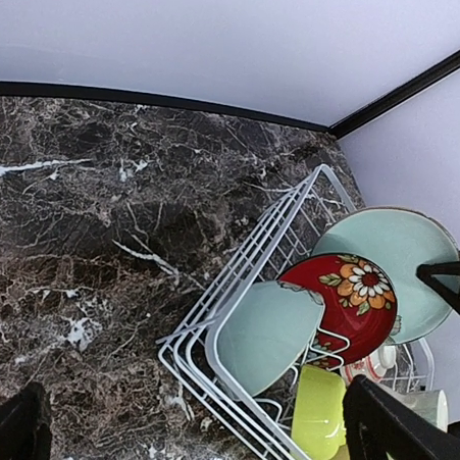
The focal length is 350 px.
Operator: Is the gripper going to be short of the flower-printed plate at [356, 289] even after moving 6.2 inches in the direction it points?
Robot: yep
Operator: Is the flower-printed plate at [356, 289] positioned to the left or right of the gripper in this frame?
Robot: right
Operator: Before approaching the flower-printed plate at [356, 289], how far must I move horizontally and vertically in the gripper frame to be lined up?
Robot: right 7.1 inches, then down 5.1 inches
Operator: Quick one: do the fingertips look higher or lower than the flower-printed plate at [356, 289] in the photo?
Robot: lower
